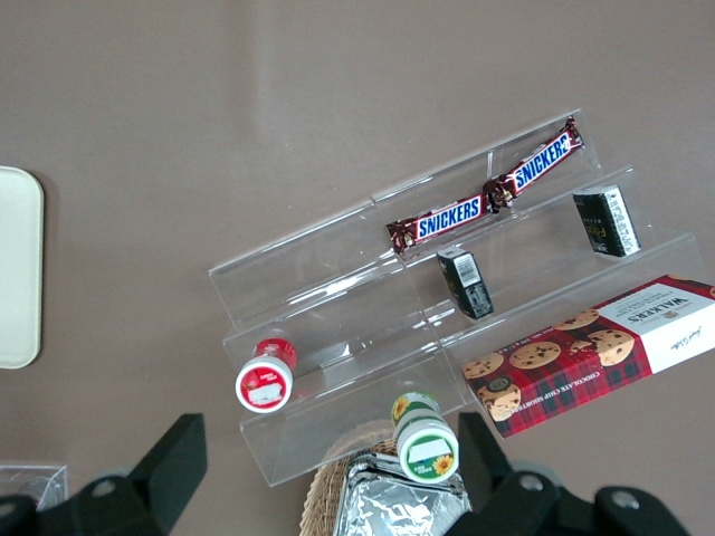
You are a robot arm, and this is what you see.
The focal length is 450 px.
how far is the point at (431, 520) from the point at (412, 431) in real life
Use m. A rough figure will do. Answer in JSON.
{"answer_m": 0.28}
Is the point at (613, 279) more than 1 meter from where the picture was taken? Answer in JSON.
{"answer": false}
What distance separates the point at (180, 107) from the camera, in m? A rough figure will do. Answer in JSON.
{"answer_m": 0.54}
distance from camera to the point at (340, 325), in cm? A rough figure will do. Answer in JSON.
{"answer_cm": 59}
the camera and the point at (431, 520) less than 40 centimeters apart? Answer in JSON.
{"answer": false}
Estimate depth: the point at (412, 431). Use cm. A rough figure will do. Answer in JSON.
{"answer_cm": 34}
